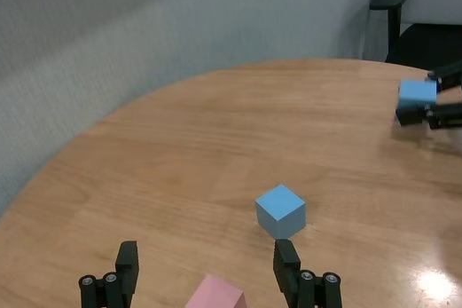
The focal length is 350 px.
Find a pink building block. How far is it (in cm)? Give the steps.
Location: (215, 297)
Edges: (193, 294), (243, 294)
Apparent size = 243 - 193 = 50 px
True size ≈ 3.5 cm
Distance from the camera = focal length × true size / apparent size = 350 × 3.5 / 50 = 24.5 cm
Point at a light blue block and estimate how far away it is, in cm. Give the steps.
Location: (281, 211)
Edges: (267, 191), (295, 233)
Apparent size = √((295 - 267)² + (233 - 191)²) = 50 px
True size ≈ 4.2 cm
Distance from the camera = focal length × true size / apparent size = 350 × 4.2 / 50 = 29.4 cm
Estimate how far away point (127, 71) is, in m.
0.550
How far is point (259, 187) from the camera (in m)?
0.351
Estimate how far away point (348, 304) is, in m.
0.246
